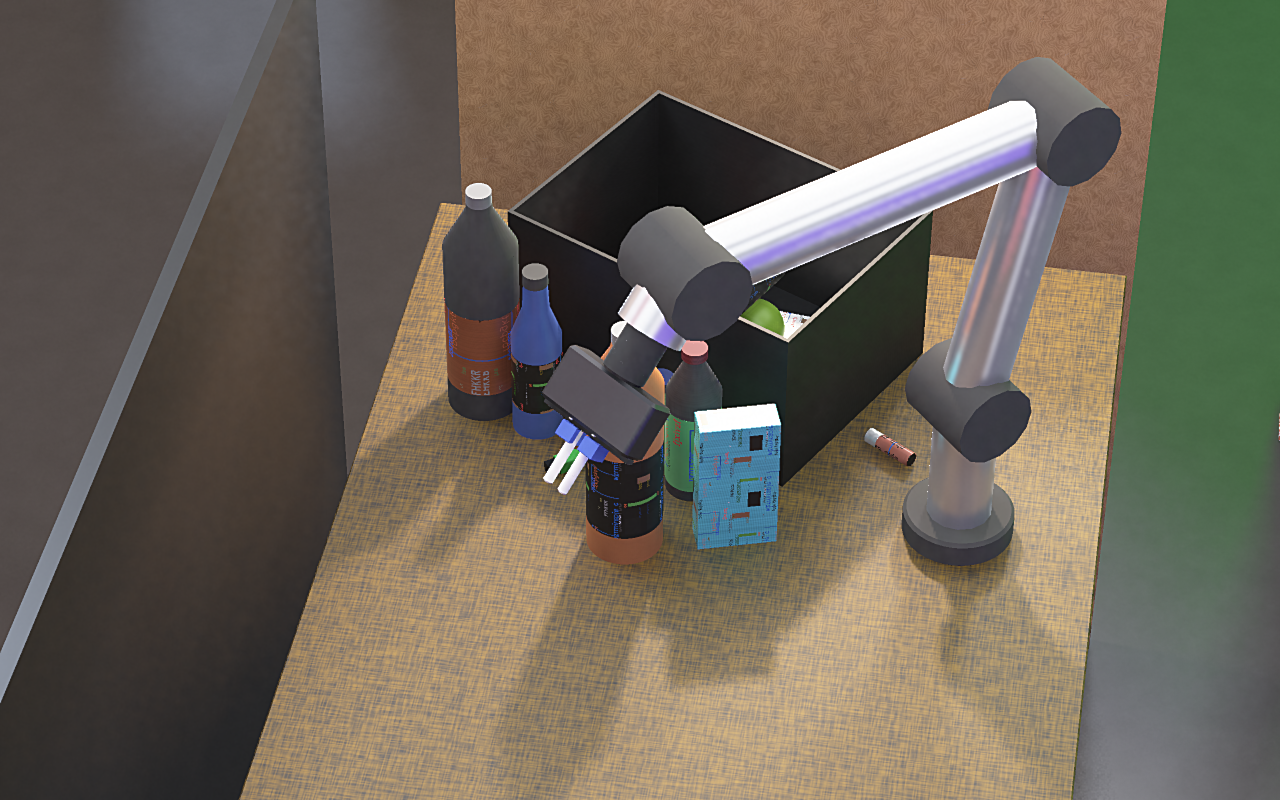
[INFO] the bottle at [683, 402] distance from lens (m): 4.11
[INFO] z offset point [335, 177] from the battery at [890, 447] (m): 1.76
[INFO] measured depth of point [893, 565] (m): 4.12
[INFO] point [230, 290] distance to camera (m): 4.19
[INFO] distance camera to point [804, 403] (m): 4.18
